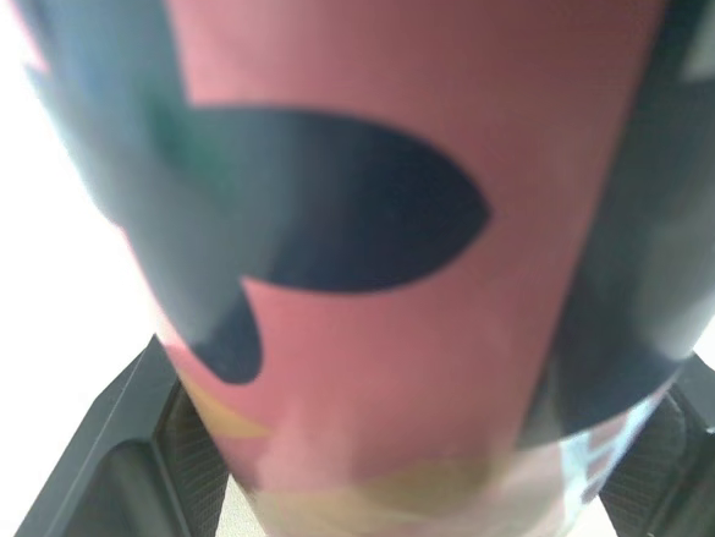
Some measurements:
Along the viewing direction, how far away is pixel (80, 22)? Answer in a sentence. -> Looking through the camera, pixel (80, 22) is about 3.9 cm away.
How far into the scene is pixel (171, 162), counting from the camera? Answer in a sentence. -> The depth of pixel (171, 162) is 4.4 cm.
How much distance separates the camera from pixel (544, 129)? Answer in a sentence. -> Pixel (544, 129) is at a depth of 3.8 cm.
